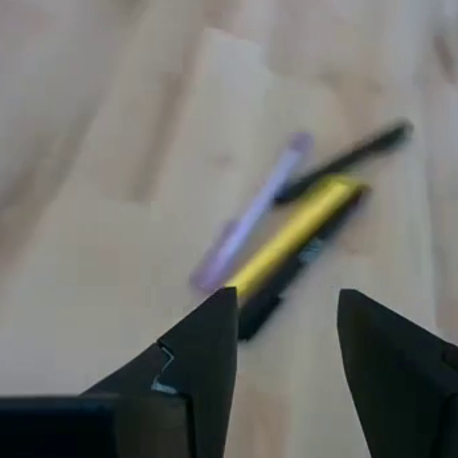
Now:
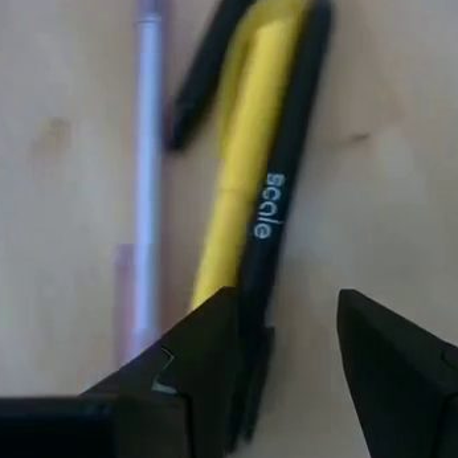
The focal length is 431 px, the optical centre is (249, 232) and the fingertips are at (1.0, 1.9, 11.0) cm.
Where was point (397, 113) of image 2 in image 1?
[373, 250]
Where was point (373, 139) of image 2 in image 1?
[359, 255]
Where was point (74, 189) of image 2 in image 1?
[221, 187]
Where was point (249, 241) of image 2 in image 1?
[294, 254]
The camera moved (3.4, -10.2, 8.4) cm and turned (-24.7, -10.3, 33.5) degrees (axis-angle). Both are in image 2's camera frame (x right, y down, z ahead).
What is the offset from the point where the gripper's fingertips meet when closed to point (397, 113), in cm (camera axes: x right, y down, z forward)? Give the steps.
Match in image 1: (373, 250)
Lens distortion: small
Without the rotation = (373, 250) rotated by (24.7, 10.3, -33.5) degrees = (407, -56)
Disparity in y = -56 − 113 = -169 px
Pixels from centre = -56 − 232 = -288 px
Depth = (focal length × move down − pixels from centre × move ahead) ÷ disparity = (431 × (-10.2) − (-288) × 8.4) ÷ (-169) = (-4396.2 − (-2419.2)) ÷ (-169) = -1977 ÷ (-169) = 11.7 cm
Right of the camera = (x − centre x) × depth ÷ focal length = (397 − 249) × 11.7 ÷ 431 = 4.0 cm
Down from the camera = (y − centre y) × depth ÷ focal length = (113 − 232) × 11.7 ÷ 431 = -3.2 cm
From the fingertips = (right, down, depth) − fingertips = (4.0, -3.2, 11.7) − (1.0, 1.9, 11.0) = (3.0, -5.1, 0.7) cm
Between the fingers? no
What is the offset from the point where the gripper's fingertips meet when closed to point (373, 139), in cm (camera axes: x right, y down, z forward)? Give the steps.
Match in image 1: (359, 255)
Lens distortion: small
Without the rotation = (359, 255) rotated by (24.7, 10.3, -33.5) degrees = (394, -39)
Disparity in y = -39 − 139 = -178 px
Pixels from centre = -39 − 232 = -271 px
Depth = (focal length × move down − pixels from centre × move ahead) ÷ disparity = (431 × (-10.2) − (-271) × 8.4) ÷ (-178) = (-4396.2 − (-2276.4)) ÷ (-178) = -2119.8 ÷ (-178) = 11.9 cm
Right of the camera = (x − centre x) × depth ÷ focal length = (373 − 249) × 11.9 ÷ 431 = 3.4 cm
Down from the camera = (y − centre y) × depth ÷ focal length = (139 − 232) × 11.9 ÷ 431 = -2.6 cm
From the fingertips = (right, down, depth) − fingertips = (3.4, -2.6, 11.9) − (1.0, 1.9, 11.0) = (2.4, -4.5, 0.9) cm
Between the fingers? no
